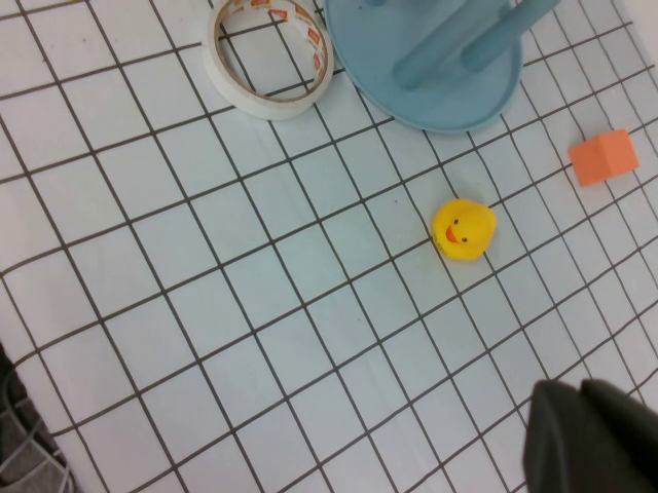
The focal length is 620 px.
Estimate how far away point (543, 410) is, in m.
0.10
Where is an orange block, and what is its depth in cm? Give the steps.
Location: (604, 157)
Edge pixels: (595, 136), (610, 178)
Size in the image = √((610 - 595)² + (178 - 136)²) = 45 px
Actual size ≈ 3.7 cm
Distance = focal length × actual size / size in the image = 620 × 3.7 / 45 = 51.0 cm
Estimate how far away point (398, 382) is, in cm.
44.2
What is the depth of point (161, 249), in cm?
39.1
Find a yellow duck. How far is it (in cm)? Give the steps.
Location: (462, 227)
Edge pixels: (430, 230), (495, 230)
Size in the image = 495 - 430 = 65 px
Actual size ≈ 4.7 cm
Distance = focal length × actual size / size in the image = 620 × 4.7 / 65 = 44.8 cm
